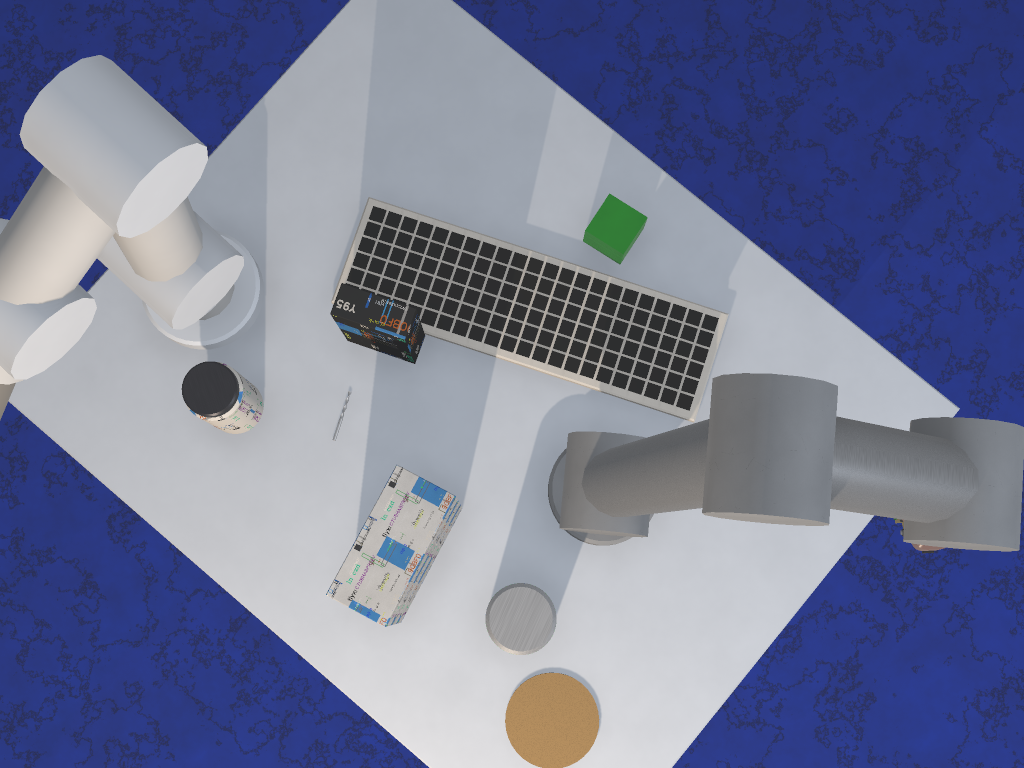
The distance from the camera to the can at 520,619 is one hundred forty-nine centimetres.
The distance between the lens and the keyboard at 538,309 is one hundred sixty-four centimetres.
As for the box at 395,548 and the point at 385,183, the farther away is the point at 385,183.
The distance from the camera to the coaster at 552,720 is one hundred fifty-eight centimetres.
When the point at 269,526 and the point at 1020,417 are compared by distance to the camera, the closer is the point at 269,526.
Checking the point at 399,755 against the point at 425,453, the farther from the camera turns out to be the point at 399,755.
In this image, the depth of the point at 229,261 is roughly one hundred forty-five centimetres.
The estimated distance from the point at 399,755 to the can at 520,619 is one hundred one centimetres.
